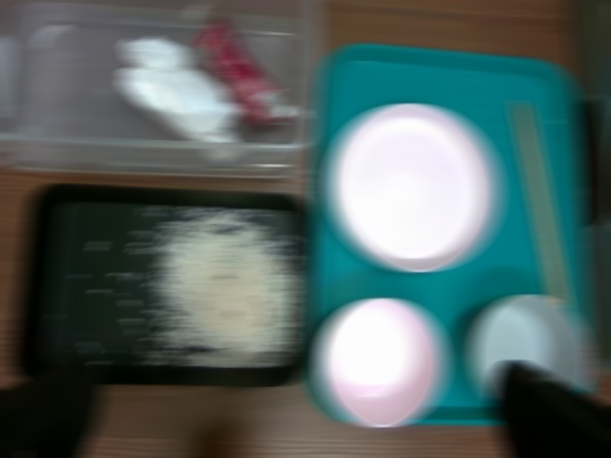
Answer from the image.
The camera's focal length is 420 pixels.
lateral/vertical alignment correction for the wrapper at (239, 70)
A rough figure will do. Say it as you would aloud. six centimetres to the left, three centimetres up
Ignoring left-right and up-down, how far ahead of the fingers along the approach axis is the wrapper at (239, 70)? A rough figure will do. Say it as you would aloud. forty centimetres
